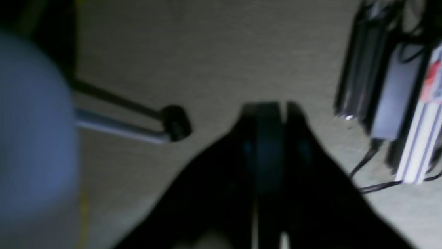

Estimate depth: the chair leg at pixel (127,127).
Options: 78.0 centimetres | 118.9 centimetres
78.0 centimetres
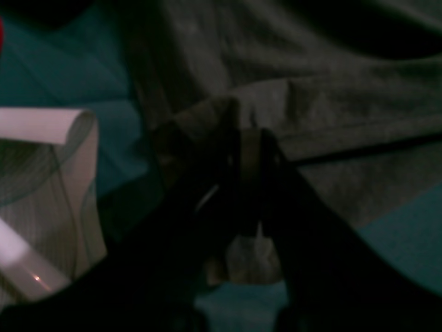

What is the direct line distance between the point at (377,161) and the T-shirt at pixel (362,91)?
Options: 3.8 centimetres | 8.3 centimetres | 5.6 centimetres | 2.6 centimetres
3.8 centimetres
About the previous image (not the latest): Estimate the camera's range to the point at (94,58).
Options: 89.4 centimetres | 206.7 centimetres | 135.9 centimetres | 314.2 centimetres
89.4 centimetres
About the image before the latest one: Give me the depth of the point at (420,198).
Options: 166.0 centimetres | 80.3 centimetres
80.3 centimetres
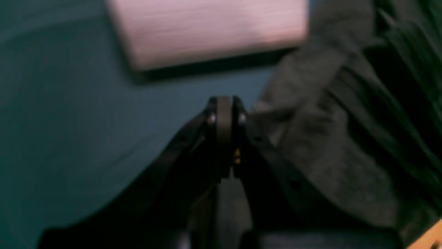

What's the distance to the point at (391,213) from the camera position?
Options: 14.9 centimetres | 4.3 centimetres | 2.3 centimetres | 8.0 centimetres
14.9 centimetres
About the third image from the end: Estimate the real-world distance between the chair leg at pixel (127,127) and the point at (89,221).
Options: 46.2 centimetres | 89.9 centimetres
46.2 centimetres
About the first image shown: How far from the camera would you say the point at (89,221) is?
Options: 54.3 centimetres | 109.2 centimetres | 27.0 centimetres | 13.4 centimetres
109.2 centimetres
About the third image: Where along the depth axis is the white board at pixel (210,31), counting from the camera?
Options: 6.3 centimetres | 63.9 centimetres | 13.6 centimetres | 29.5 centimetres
13.6 centimetres
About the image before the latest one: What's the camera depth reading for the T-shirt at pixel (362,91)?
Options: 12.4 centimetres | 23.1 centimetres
12.4 centimetres
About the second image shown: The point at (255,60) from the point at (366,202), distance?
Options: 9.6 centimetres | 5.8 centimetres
9.6 centimetres
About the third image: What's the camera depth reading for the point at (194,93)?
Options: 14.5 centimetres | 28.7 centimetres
14.5 centimetres
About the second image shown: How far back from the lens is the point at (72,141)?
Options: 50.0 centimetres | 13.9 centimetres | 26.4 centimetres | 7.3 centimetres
13.9 centimetres
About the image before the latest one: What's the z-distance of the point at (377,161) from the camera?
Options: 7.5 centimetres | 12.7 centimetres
12.7 centimetres
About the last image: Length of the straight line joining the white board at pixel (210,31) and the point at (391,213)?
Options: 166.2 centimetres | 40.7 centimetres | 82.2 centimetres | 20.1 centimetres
20.1 centimetres
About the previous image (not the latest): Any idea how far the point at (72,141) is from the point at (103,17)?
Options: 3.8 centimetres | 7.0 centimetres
7.0 centimetres
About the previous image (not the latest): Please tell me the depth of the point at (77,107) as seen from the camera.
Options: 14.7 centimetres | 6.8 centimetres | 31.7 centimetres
14.7 centimetres
